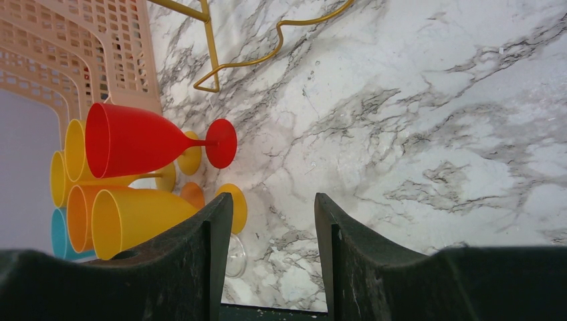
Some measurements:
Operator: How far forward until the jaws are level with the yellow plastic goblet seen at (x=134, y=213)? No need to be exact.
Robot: 64 mm
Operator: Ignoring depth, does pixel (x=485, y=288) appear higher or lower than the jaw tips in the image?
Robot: Lower
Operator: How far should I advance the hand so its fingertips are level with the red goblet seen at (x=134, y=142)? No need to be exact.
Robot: 133 mm
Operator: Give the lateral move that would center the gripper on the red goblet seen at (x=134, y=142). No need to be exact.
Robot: Left 154 mm
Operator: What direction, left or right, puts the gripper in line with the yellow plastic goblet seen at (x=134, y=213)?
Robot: Left
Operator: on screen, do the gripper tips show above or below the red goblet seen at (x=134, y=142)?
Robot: Below
